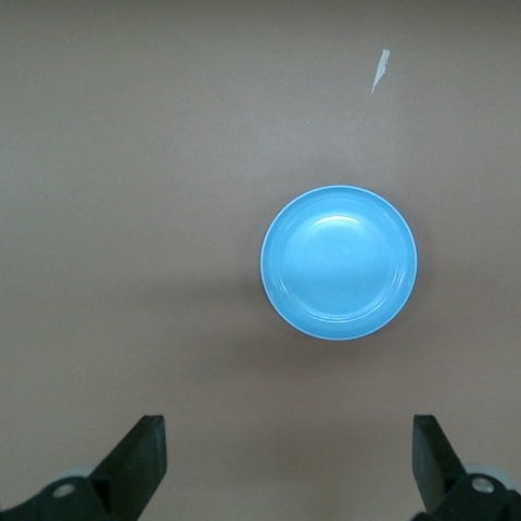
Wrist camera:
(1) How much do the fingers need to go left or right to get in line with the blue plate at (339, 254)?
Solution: 38 mm to the right
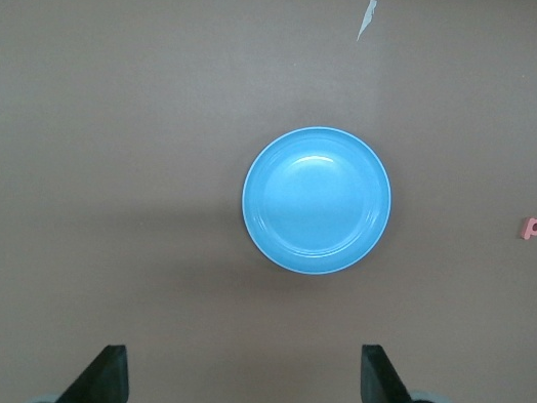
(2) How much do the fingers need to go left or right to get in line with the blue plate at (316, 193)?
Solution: 71 mm to the right
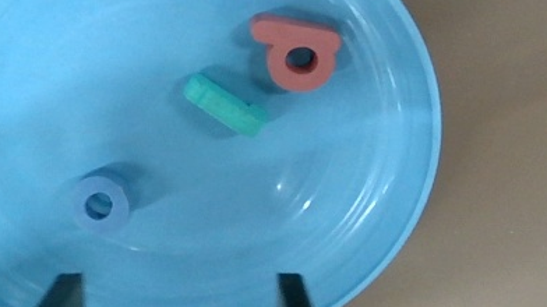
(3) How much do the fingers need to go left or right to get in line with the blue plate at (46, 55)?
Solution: 49 mm to the left
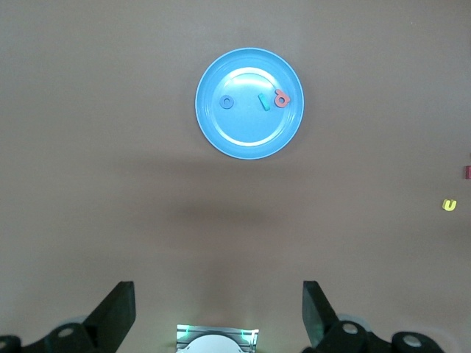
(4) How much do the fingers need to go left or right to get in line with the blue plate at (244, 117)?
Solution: 23 mm to the right
